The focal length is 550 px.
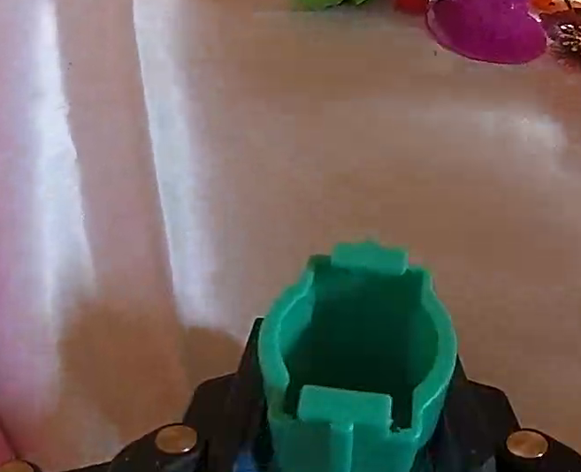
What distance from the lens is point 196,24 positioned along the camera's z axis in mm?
221

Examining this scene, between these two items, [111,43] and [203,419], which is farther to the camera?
[111,43]

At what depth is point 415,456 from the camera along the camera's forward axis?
0.083m

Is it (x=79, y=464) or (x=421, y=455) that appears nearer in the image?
(x=421, y=455)

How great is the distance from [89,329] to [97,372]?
0.013 metres

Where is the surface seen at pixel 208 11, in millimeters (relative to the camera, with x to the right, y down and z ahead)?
(-39, -99, 227)

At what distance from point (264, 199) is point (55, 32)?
5.58 inches

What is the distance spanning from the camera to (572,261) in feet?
0.485

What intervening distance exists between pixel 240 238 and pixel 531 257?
8.5 centimetres

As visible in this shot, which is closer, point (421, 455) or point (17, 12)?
point (421, 455)

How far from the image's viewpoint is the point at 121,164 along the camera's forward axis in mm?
173

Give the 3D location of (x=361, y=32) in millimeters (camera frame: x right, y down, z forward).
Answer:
(29, -87, 219)

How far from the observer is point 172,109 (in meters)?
0.189

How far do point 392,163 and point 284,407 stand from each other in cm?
10.8

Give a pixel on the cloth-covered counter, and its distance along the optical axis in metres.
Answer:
[176, 127], 0.183 metres

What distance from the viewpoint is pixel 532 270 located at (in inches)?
5.80

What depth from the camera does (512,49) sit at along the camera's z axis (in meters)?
0.206

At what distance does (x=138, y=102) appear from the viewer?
19.1 centimetres
